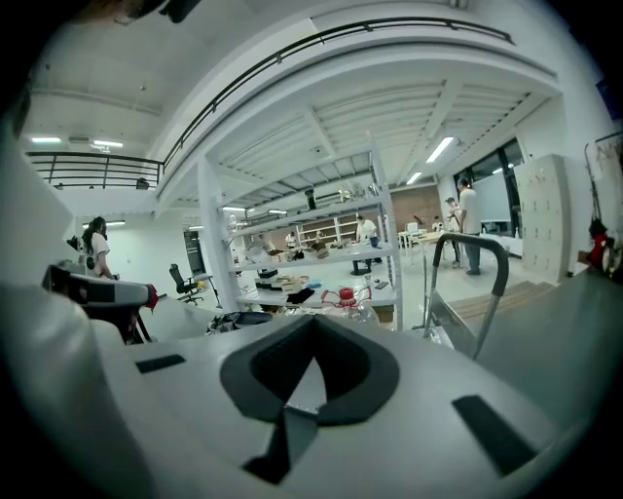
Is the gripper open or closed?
It looks closed.

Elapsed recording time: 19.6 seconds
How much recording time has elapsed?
The elapsed recording time is 19.6 seconds.

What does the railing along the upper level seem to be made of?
The railing seems to be made of dark painted metal.

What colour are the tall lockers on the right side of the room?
The lockers are a pale off-white colour.

What depth does the camera see the spot at pixel [381, 264] at? Give it in centimeters. Just the number.
409

